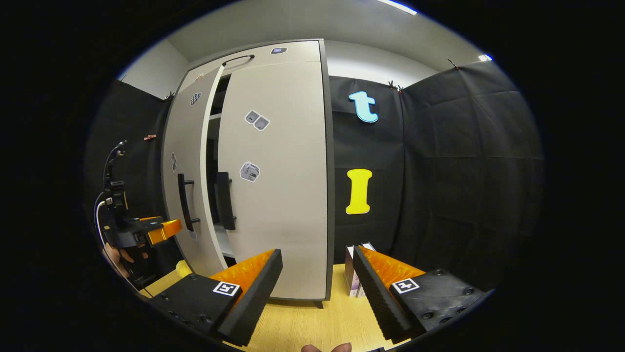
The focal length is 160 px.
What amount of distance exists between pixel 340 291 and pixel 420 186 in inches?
32.62

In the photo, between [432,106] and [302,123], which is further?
[432,106]

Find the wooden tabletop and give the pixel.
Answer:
(303, 322)

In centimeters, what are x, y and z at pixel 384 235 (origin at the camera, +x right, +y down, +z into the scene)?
(52.1, 46.3, 100.4)

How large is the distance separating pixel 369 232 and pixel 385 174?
47.3 cm

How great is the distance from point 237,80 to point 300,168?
33.2 cm

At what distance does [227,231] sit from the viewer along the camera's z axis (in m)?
0.330

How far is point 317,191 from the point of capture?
326 mm

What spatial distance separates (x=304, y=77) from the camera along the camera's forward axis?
307 millimetres

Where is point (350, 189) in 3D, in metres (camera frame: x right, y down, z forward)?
(0.229, 0.071, 0.956)

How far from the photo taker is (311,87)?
309 mm

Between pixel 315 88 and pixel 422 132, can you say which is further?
pixel 422 132

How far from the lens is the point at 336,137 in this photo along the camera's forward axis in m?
0.929

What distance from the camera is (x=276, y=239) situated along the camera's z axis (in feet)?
1.100

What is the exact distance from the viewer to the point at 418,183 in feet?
2.789

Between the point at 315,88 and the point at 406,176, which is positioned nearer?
the point at 315,88

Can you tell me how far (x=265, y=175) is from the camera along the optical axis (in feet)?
1.059

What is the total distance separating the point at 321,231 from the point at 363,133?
0.825 metres
